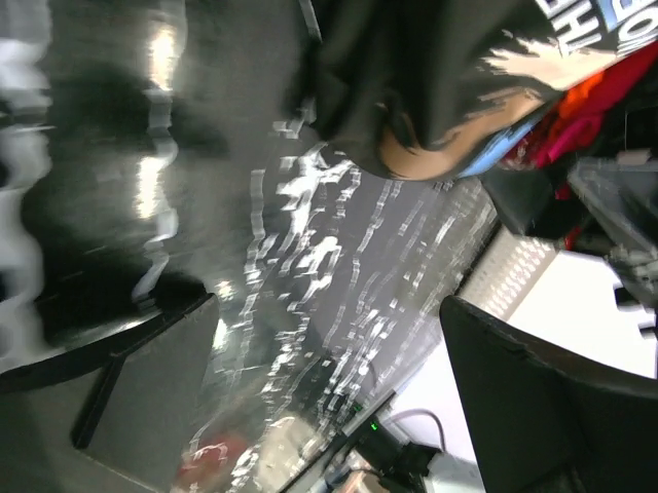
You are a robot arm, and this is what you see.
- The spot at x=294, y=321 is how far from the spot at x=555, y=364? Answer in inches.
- ~6.3 inches
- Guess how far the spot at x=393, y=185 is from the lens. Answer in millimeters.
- The depth is 220 millimeters.
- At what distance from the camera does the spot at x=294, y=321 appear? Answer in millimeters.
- Approximately 224 millimeters.
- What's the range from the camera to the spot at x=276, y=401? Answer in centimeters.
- Looks like 27.8 centimeters.
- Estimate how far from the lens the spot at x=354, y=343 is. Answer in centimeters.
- The spot at x=354, y=343 sits about 34.7 centimeters away.
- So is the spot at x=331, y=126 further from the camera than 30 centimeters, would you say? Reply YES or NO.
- NO
